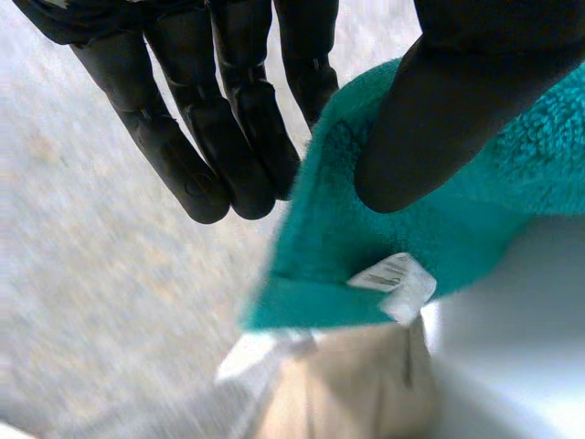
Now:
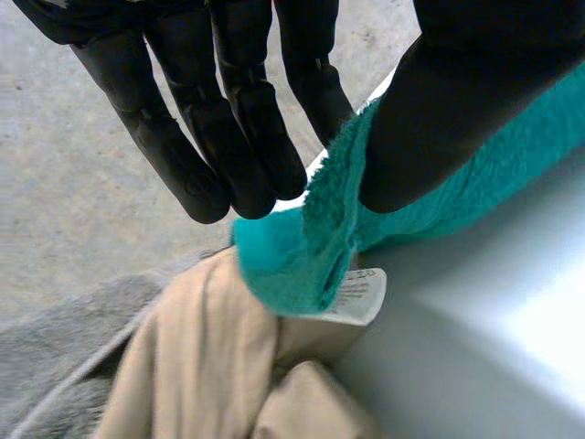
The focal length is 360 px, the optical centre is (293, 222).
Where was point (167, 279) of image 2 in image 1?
[260, 384]
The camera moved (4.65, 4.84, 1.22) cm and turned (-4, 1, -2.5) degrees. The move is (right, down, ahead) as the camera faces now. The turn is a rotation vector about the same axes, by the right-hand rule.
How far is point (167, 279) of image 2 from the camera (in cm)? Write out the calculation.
Match in image 1: (260, 384)
Lens distortion: small
Without the rotation = (260, 384) rotated by (4, -1, 2.5) degrees = (248, 353)
Disparity in x = 248 - 167 = 81 px
Pixels from centre = 248 - 293 = -45 px
Depth = (focal length * move right - pixels from centre * move ahead) / disparity = (360 * 4.65 - (-45) * 1.22) / 81 = (1674 - (-54.9)) / 81 = 1728.9 / 81 = 21.3 cm
